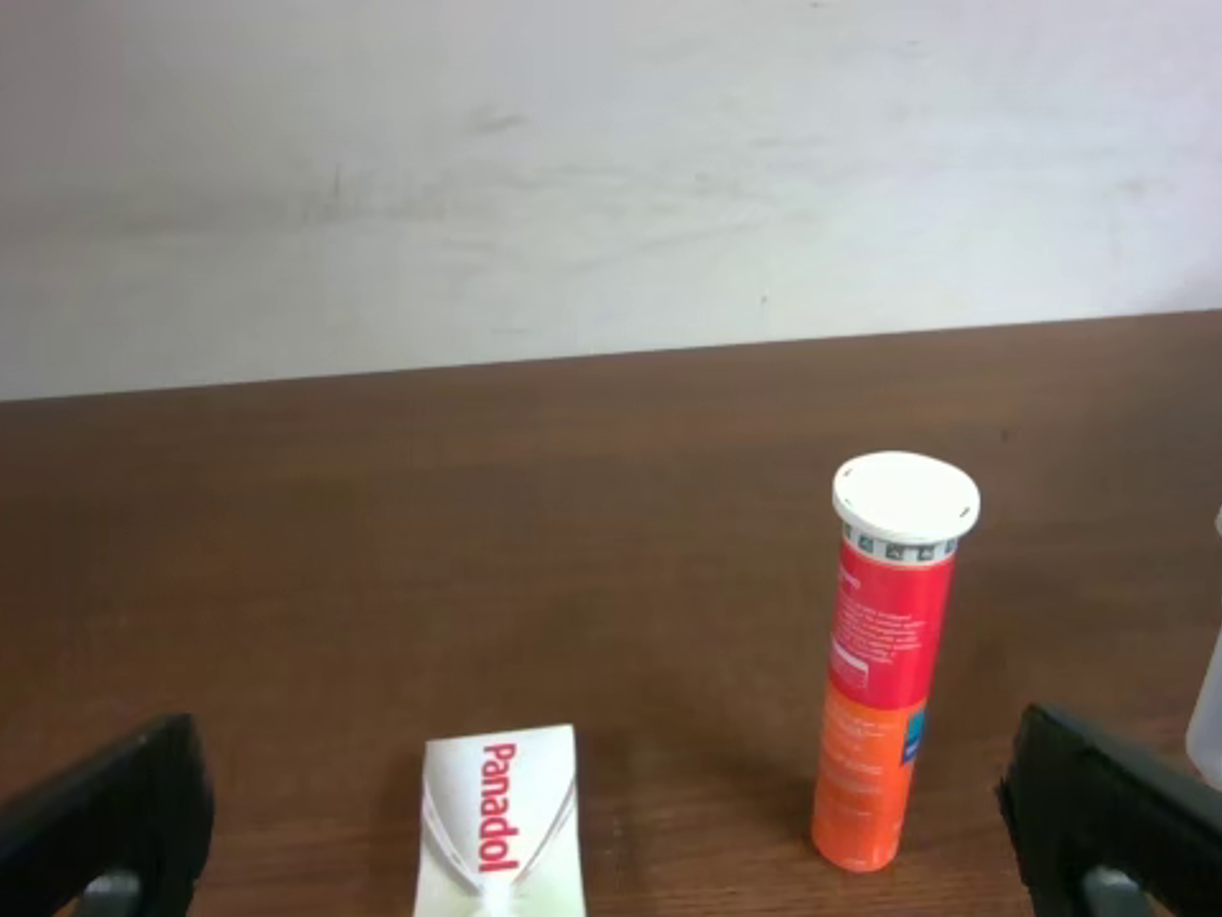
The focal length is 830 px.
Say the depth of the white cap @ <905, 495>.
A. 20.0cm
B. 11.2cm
A
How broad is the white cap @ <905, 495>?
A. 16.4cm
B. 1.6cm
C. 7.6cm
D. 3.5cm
D
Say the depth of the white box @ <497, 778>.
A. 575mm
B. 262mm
B
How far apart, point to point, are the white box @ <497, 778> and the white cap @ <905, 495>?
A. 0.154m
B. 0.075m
A
